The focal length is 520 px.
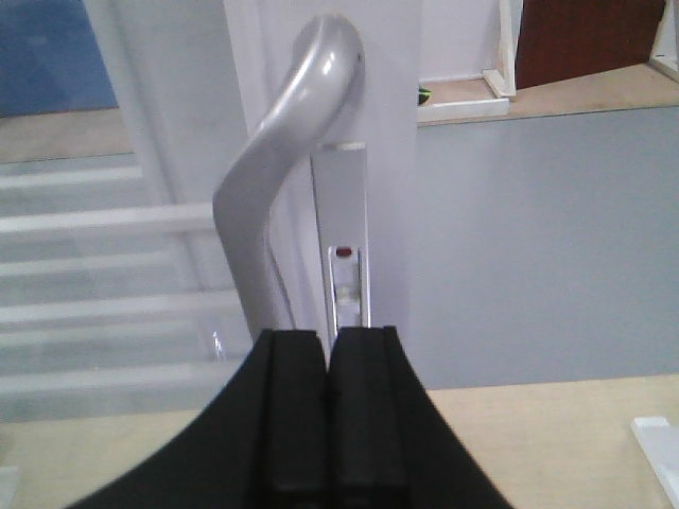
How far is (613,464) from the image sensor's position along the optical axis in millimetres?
1096

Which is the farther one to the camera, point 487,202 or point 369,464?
point 487,202

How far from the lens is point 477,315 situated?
1491mm

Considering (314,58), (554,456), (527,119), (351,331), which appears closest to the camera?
(351,331)

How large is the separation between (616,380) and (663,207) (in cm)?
85.2

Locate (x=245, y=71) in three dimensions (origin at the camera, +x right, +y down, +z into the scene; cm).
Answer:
(-4.0, -7.9, 25.5)

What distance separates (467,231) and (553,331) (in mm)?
469

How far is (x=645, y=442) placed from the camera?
1.109 meters

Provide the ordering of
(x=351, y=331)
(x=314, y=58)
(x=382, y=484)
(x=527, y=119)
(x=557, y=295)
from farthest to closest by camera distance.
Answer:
(x=527, y=119), (x=557, y=295), (x=314, y=58), (x=351, y=331), (x=382, y=484)

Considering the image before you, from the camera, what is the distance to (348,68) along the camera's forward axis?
21.7 centimetres

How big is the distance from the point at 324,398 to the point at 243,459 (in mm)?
22

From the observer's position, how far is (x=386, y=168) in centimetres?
27.7

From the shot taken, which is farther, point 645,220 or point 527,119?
point 527,119

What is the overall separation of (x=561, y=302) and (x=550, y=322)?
9.3cm

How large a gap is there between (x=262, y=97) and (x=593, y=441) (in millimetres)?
1186

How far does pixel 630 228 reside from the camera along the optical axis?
5.704 feet

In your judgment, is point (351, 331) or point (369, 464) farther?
point (351, 331)

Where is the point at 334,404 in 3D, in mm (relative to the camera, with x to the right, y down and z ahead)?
(1, 29, 88)

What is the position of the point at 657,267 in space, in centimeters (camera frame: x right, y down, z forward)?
(98.5, 10.2, 158.8)

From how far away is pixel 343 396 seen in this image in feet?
0.292

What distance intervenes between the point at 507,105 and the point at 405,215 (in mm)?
2331

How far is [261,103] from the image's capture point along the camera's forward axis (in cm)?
26.6

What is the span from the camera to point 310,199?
0.274m
